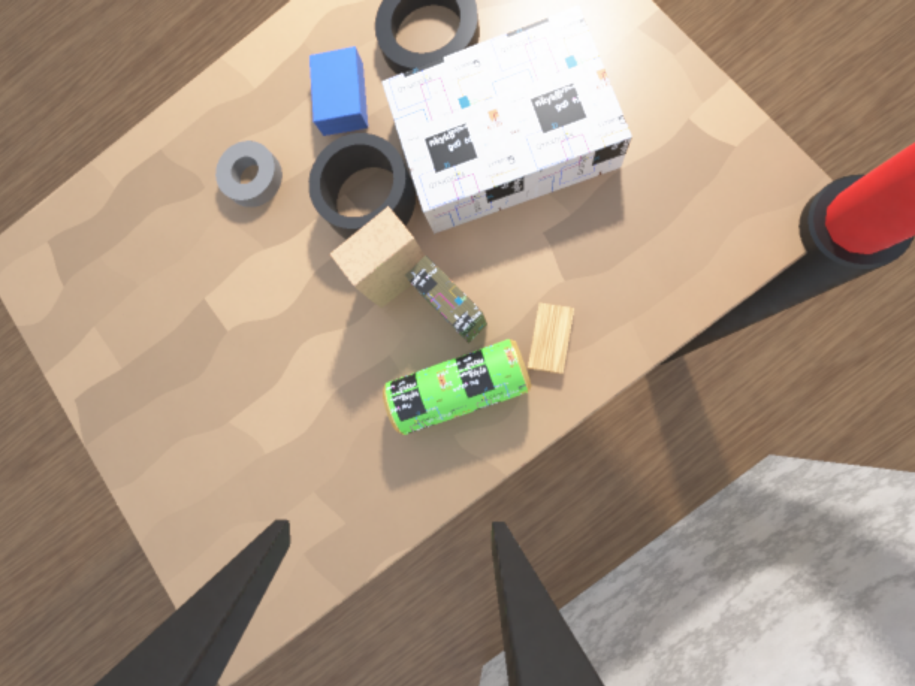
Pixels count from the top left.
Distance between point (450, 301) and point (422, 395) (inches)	4
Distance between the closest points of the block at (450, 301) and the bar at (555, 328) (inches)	2
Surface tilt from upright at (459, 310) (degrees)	90
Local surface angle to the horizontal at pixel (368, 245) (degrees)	0
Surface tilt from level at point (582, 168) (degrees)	90
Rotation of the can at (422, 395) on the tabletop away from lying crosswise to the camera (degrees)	19
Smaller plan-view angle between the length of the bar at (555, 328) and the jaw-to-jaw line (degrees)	80
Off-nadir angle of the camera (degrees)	12
